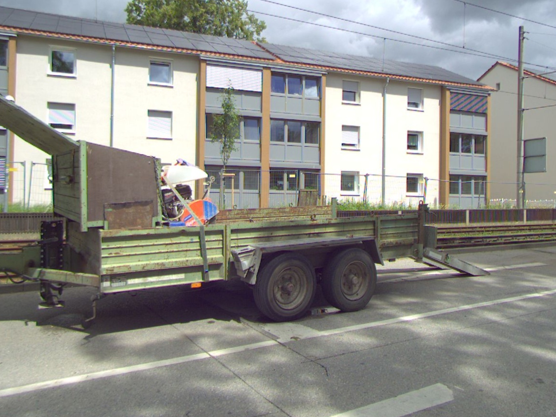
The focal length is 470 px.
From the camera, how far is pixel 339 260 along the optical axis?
18.8 feet

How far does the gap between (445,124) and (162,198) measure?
27.9m

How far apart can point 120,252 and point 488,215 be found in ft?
69.9

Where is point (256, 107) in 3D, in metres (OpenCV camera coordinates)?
(-1.19, -5.30, 25.36)

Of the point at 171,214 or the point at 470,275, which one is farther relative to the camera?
the point at 470,275

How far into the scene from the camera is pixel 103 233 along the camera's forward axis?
14.5 feet

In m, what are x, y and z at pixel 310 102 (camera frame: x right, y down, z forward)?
(1.80, -5.80, 26.71)

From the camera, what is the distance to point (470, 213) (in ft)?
72.0

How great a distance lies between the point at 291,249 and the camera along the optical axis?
569 centimetres

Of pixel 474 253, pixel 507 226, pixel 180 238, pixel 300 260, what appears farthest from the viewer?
pixel 507 226

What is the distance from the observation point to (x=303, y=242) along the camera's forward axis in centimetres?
544

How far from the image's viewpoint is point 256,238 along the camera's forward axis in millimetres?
5383

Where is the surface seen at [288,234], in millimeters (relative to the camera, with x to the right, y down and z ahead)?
(116, 295, 5647)

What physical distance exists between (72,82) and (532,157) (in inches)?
948

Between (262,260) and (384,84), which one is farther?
(384,84)

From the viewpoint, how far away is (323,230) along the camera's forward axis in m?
5.96

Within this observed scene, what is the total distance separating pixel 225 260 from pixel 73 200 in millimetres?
1664

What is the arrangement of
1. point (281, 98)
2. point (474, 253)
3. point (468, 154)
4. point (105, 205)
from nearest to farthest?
1. point (105, 205)
2. point (474, 253)
3. point (281, 98)
4. point (468, 154)

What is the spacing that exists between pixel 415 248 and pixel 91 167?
14.6ft

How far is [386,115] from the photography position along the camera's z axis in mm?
29276

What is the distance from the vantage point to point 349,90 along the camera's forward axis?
95.1 ft

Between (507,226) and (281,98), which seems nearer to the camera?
(507,226)

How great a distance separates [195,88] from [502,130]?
27.1m
